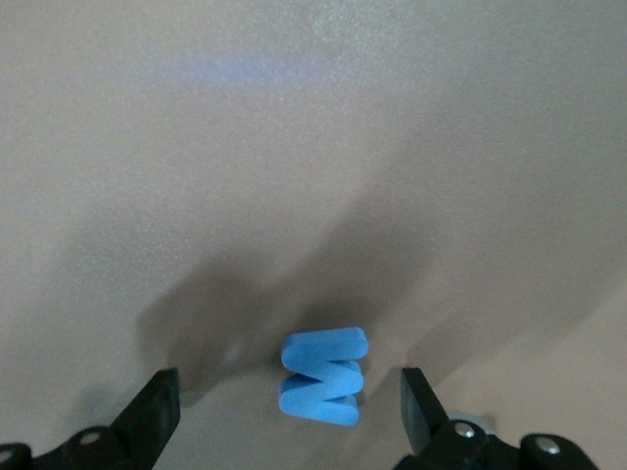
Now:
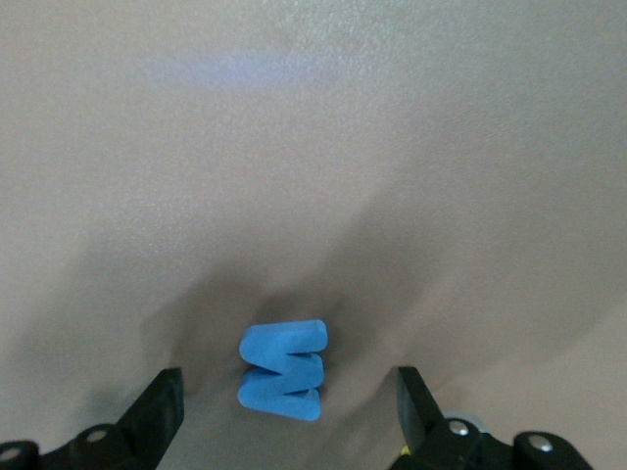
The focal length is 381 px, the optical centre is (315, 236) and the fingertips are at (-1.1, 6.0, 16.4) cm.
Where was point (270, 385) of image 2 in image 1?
[311, 392]
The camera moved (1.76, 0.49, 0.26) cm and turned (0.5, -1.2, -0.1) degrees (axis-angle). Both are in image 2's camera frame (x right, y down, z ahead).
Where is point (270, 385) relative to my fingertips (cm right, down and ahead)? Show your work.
In image 1: (311, 392)
Lens distortion: small
Corrected for the turn = (311, 392) rotated by (-0.5, 1.2, 0.1) degrees = (319, 396)
Parallax in x = 319 − 270 = 49 px
Pixels from centre = 319 − 315 = 4 px
Depth = (focal length × move right − pixels from centre × move ahead) ÷ parallax = (381 × 1.76 − 4 × 0.26) ÷ 49 = (670.56 − 1.04) ÷ 49 = 669.52 ÷ 49 = 13.7 cm
Right of the camera = (x − centre x) × depth ÷ focal length = (270 − 315) × 13.7 ÷ 381 = -1.6 cm
Down from the camera = (y − centre y) × depth ÷ focal length = (385 − 236) × 13.7 ÷ 381 = 5.4 cm
From the fingertips = (right, down, depth) − fingertips = (-1.6, 5.4, 13.7) − (-1.1, 6.0, 16.4) = (-0.5, -0.6, -2.7) cm
Between the fingers? maybe
